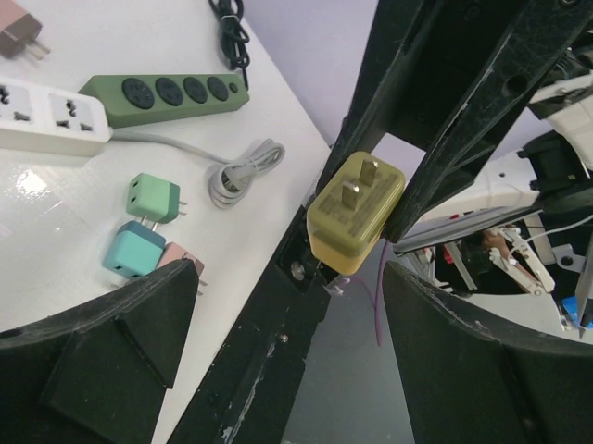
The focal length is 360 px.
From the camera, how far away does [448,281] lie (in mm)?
1548

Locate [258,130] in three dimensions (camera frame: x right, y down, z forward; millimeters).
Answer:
(-68, -155, 594)

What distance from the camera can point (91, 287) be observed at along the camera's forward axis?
1.037 feet

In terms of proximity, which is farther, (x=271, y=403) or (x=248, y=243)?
(x=248, y=243)

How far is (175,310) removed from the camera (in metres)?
0.122

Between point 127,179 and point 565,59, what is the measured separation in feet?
1.257

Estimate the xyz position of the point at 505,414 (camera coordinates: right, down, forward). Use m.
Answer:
(0.035, 0.032, 0.060)

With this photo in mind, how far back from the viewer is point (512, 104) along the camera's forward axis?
143mm

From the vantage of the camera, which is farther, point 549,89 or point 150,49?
point 150,49

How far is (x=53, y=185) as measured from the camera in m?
0.318

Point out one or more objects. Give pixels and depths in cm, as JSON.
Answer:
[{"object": "green power strip", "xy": [166, 92], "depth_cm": 41.9}, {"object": "socket bar", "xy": [47, 116], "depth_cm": 30.3}]

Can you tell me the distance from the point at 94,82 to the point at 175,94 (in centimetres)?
9.6

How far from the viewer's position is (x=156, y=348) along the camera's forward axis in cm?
10.7

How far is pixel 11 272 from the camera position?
27.5 centimetres

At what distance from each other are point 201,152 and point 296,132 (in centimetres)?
27.0

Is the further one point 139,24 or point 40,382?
point 139,24

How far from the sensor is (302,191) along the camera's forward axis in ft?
2.093

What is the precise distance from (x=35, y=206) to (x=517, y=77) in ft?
1.147
